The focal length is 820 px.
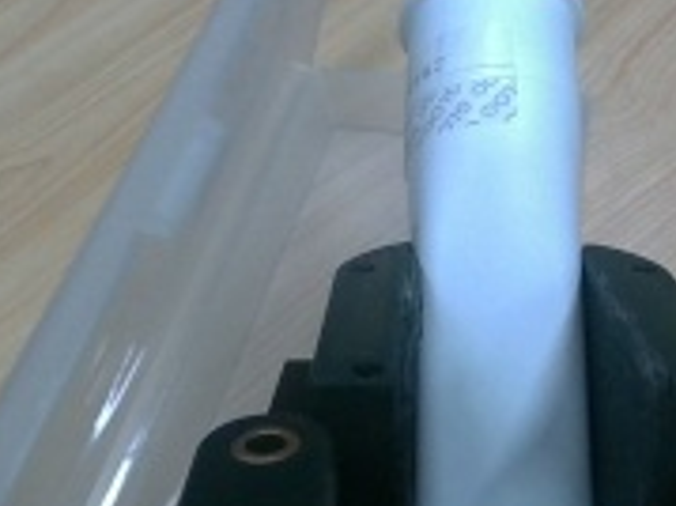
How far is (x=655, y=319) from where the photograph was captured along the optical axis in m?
0.083

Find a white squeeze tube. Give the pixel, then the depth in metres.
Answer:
(489,84), 0.109 metres

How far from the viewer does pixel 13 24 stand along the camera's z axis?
282mm

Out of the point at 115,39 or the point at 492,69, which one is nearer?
the point at 492,69

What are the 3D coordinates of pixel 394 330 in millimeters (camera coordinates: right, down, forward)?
(6, 8, 86)

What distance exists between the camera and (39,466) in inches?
3.87

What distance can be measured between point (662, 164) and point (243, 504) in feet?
0.536

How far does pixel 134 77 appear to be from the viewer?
0.255 meters

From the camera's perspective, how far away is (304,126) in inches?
8.46

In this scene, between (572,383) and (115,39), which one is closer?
(572,383)

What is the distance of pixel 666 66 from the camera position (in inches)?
8.43

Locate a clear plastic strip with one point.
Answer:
(186,194)

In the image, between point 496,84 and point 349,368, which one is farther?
point 496,84

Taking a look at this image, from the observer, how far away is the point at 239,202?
0.194m

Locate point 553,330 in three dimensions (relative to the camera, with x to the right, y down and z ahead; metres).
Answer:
(0.025, 0.009, 0.094)

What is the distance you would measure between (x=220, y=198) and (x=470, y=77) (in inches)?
3.25

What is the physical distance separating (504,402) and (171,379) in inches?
4.28

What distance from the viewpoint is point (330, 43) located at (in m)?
0.246

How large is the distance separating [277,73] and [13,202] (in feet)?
0.321
